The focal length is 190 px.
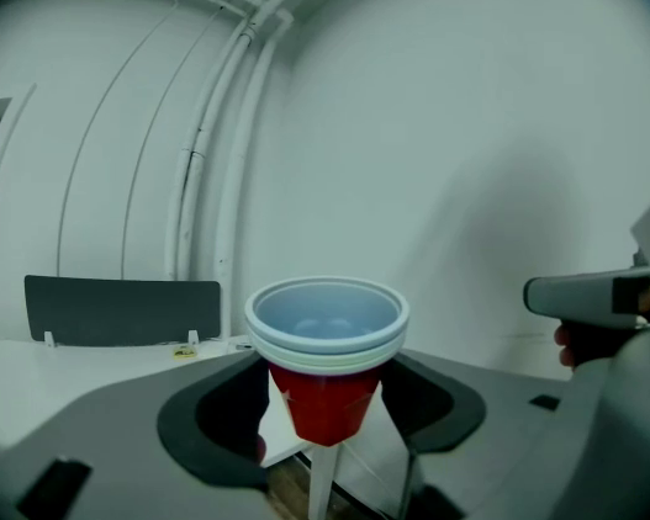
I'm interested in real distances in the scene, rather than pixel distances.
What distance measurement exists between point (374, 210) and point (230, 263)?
0.627m

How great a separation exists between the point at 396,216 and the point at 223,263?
68.7cm

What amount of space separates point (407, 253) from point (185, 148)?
37.38 inches

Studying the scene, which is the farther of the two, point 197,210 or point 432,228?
point 197,210

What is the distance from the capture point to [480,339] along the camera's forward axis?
0.312m

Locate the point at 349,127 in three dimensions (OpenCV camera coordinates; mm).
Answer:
(95, -519, 635)

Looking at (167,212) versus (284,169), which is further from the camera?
(284,169)

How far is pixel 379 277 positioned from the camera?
51.7 cm

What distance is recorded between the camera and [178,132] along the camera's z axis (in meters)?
0.632

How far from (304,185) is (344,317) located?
816mm

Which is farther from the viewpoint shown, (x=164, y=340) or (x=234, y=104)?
(x=234, y=104)

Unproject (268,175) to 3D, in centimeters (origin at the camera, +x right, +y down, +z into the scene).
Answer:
(-32.3, -48.2, 98.5)

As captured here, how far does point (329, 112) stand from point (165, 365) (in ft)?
3.871

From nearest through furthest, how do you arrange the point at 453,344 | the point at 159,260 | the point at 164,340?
the point at 453,344 < the point at 164,340 < the point at 159,260

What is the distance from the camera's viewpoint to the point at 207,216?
0.771m

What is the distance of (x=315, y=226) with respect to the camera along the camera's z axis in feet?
2.424

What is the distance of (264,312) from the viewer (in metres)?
0.082

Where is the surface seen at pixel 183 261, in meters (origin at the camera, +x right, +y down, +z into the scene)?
(-0.575, 0.008, 0.652)

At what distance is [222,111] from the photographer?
0.767m

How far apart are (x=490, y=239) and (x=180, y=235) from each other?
3.243 ft

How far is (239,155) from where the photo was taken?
2.579 feet

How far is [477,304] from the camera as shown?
1.067 feet

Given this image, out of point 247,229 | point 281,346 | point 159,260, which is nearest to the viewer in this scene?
point 281,346
